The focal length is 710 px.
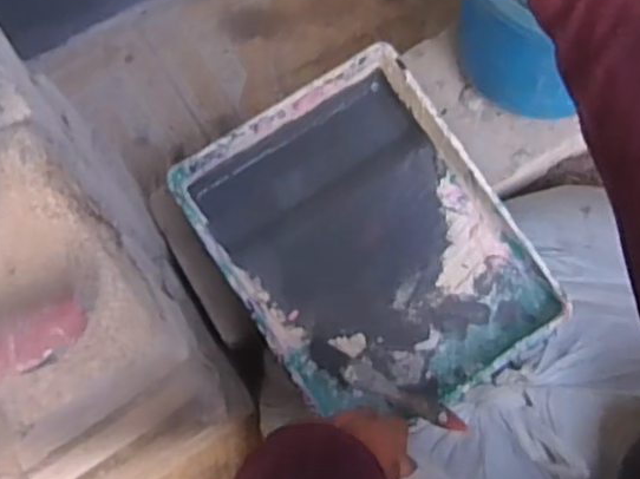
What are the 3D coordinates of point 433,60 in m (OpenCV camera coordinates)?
(0.140, -0.217, 0.857)

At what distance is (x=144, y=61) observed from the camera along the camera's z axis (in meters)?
1.02

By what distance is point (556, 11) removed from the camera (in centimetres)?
40.9

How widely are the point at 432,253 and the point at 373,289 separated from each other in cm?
7.5

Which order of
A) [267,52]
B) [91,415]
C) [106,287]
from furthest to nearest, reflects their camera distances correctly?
[267,52] → [91,415] → [106,287]

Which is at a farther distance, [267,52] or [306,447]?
[267,52]

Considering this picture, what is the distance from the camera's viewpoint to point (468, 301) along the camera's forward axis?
2.439 ft

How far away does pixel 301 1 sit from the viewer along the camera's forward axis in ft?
3.36

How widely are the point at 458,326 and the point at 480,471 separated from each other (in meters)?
0.15

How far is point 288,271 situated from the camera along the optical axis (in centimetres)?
77.3

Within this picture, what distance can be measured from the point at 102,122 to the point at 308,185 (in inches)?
13.44

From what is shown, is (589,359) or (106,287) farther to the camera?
(589,359)

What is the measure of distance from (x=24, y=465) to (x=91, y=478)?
0.417 ft

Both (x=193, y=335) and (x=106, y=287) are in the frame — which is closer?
(x=106, y=287)

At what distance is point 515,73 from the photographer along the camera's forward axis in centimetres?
72.7

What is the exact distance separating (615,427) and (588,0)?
46.4 cm

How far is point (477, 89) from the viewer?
799mm

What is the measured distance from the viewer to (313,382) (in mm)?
740

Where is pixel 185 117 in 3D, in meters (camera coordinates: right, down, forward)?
(-0.179, -0.165, 0.980)

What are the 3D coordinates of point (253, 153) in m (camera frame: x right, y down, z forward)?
(-0.074, -0.098, 0.820)

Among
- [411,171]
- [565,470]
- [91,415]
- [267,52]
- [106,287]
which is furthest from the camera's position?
[267,52]

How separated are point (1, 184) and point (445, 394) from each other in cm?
45.3

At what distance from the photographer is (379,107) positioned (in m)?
0.81
